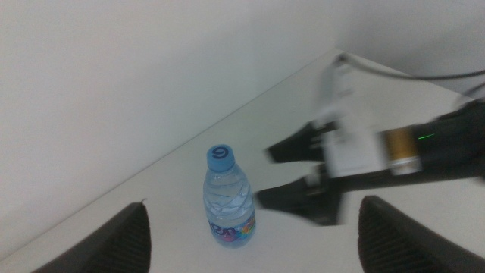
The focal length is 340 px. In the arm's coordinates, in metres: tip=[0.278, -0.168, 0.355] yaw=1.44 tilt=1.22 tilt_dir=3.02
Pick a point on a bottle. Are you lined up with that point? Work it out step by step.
Bottle: at (227, 201)
Where the gripper would land if it went straight down: below the picture
Error right in the picture ≈ -0.034 m
Error up in the picture ≈ 0.189 m
Picture right, in the arm's axes = (cos(yaw), sin(yaw)) = (cos(1.44), sin(1.44)) = (0.130, 0.991)
Picture up, in the arm's axes = (-sin(yaw), cos(yaw)) = (-0.991, 0.130)
Move = error right × picture right + error up × picture up = -0.034 × (0.130, 0.991) + 0.189 × (-0.991, 0.130) = (-0.192, -0.009) m
Goal = tip + move = (0.278, -0.168) + (-0.192, -0.009) = (0.086, -0.177) m
Length of the move = √((-0.192)² + (-0.009)²) = 0.192 m
Lined up (within 0.02 m)? 0.192 ≥ 0.02, so no
